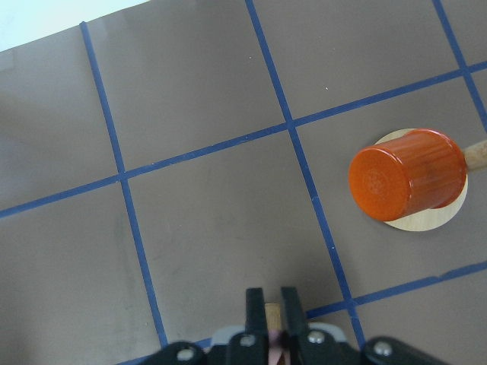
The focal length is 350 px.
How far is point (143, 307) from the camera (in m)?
0.457
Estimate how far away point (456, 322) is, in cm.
42.2
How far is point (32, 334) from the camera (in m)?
0.466
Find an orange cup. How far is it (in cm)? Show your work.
Position in the image: (413, 172)
Edge pixels: (398, 138), (417, 211)
Size in the image = √((417 − 398)² + (211 − 138)²) = 75 px
Actual size ≈ 6.3 cm
Depth = focal length × actual size ÷ size in the image = 350 × 6.3 ÷ 75 = 29.4 cm
